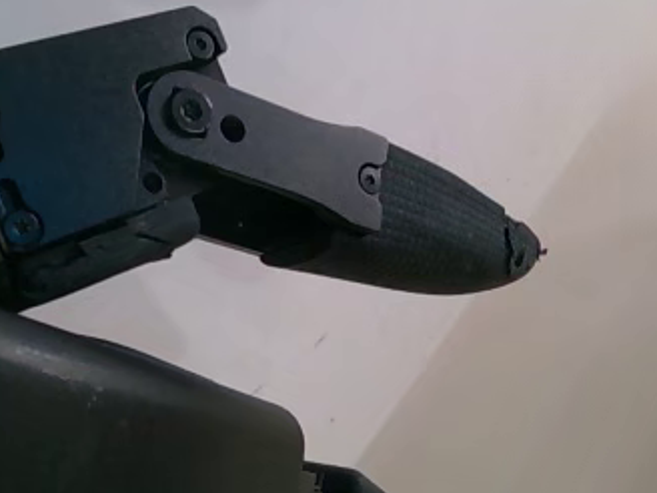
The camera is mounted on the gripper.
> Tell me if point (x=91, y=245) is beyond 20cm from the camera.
Nope
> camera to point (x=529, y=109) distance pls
That's 41.8cm.
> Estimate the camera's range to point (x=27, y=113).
7.5cm.
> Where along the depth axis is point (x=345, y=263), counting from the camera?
It's about 10.5cm away.
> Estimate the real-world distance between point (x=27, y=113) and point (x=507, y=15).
approx 31.5cm
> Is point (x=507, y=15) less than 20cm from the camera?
Nope
